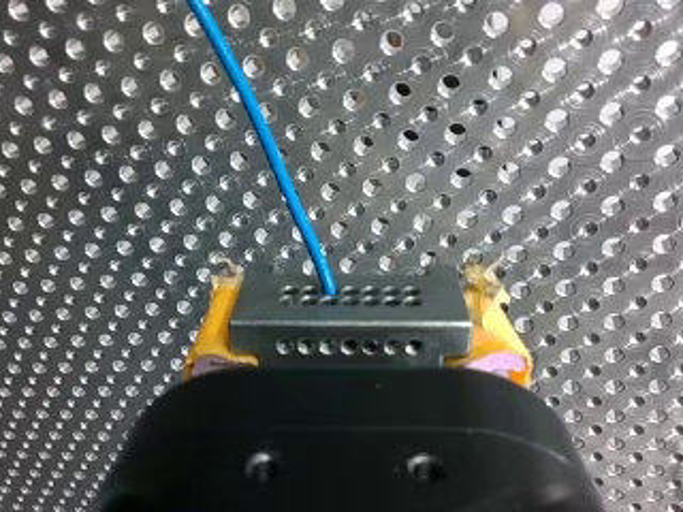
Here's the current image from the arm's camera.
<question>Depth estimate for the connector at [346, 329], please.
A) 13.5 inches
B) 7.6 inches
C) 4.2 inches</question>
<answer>C</answer>
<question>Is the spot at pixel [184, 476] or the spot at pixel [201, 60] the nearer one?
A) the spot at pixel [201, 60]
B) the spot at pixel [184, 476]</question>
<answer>B</answer>
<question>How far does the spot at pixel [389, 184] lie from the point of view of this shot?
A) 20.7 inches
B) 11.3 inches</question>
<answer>B</answer>
